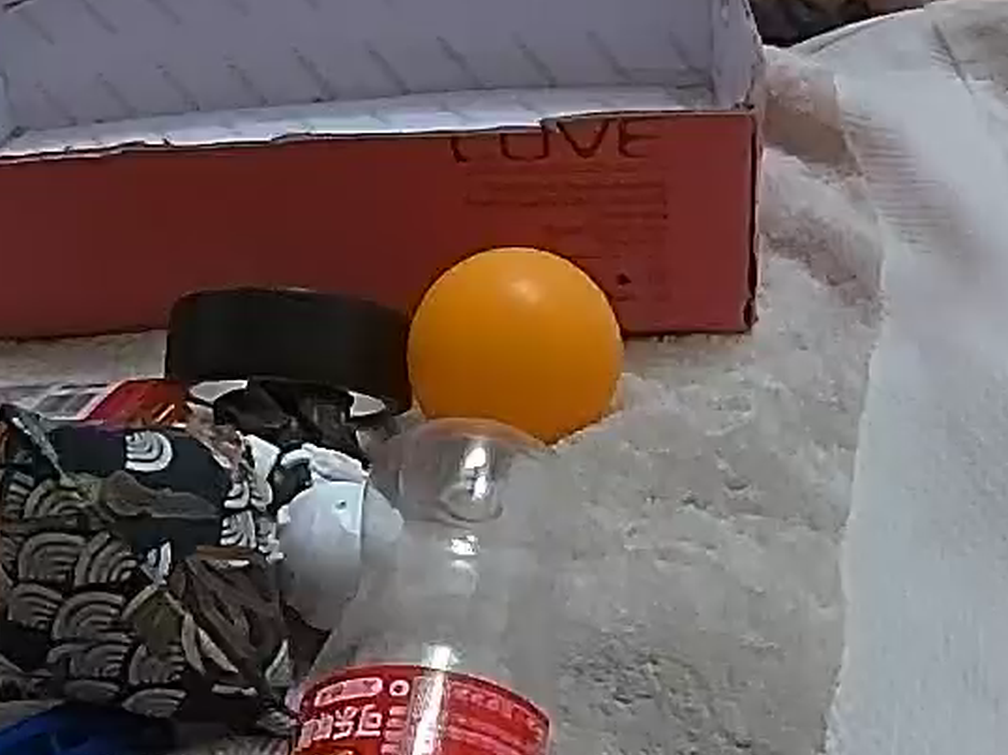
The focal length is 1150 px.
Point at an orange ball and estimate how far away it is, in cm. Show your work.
Location: (518, 340)
Edges: (413, 317), (621, 363)
Size in pixels = sqrt((621 - 413)^2 + (363 - 317)^2) = 213 px
True size ≈ 3.9 cm
Distance from the camera = focal length * true size / size in pixels = 1150 * 3.9 / 213 = 21.1 cm
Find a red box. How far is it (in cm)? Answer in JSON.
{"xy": [308, 70], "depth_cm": 40.4}
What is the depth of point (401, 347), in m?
0.213
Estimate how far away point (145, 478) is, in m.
0.148
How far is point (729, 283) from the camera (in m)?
0.242
